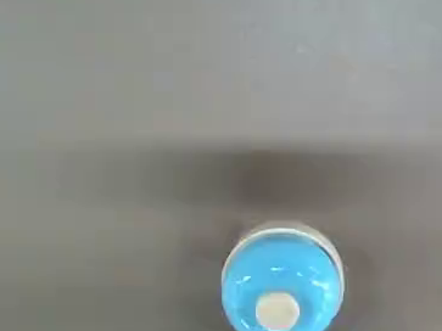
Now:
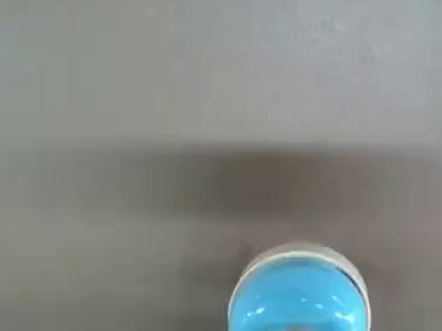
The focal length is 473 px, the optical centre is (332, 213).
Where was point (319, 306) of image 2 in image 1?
[299, 274]
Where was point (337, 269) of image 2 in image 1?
[314, 243]
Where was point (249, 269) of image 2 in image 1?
[236, 246]
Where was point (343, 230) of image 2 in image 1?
[319, 210]
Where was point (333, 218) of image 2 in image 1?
[309, 199]
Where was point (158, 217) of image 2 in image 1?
[156, 204]
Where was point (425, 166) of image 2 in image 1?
[388, 150]
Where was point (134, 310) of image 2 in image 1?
[138, 288]
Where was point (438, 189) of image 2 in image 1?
[401, 170]
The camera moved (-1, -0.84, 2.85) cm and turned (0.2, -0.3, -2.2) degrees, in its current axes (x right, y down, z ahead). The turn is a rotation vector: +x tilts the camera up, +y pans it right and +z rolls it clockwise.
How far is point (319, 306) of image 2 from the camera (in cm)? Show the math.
In image 1: (299, 274)
Lens distortion: small
Without the rotation = (299, 274) rotated by (-0.2, 0.3, 2.2) degrees = (299, 274)
Shift in y = 274 − 306 = -32 px
Pixels from centre = 274 − 213 = 61 px
Depth = (focal length × move down − pixels from centre × move ahead) ÷ shift = (473 × (-0.84) − 61 × 2.85) ÷ (-32) = (-397.32 − 173.85) ÷ (-32) = -571.17 ÷ (-32) = 17.8 cm
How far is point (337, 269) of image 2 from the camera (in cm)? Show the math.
In image 1: (314, 243)
Lens distortion: small
Without the rotation = (314, 243) rotated by (-0.2, 0.3, 2.2) degrees = (315, 244)
Shift in y = 244 − 269 = -25 px
Pixels from centre = 244 − 213 = 31 px
Depth = (focal length × move down − pixels from centre × move ahead) ÷ shift = (473 × (-0.84) − 31 × 2.85) ÷ (-25) = (-397.32 − 88.35) ÷ (-25) = -485.67 ÷ (-25) = 19.4 cm
